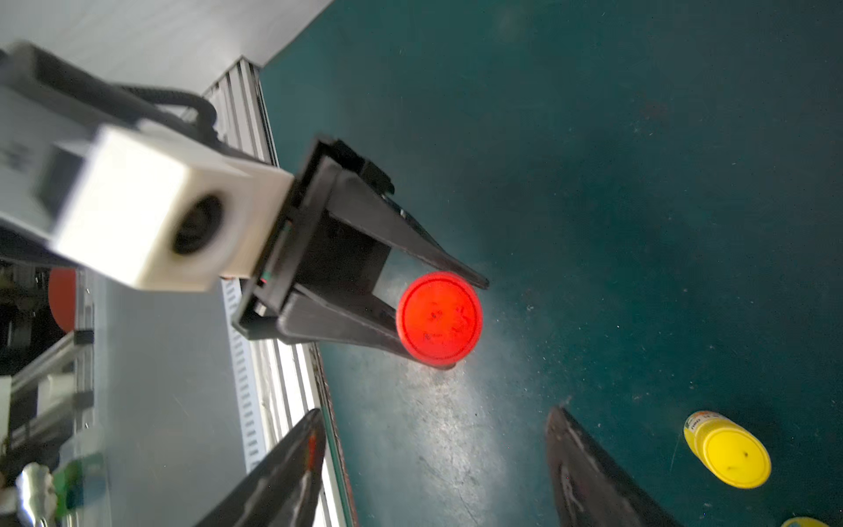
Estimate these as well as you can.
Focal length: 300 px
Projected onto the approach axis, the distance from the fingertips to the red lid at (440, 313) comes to 29 mm.
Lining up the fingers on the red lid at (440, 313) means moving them 4 mm right and 20 mm up.
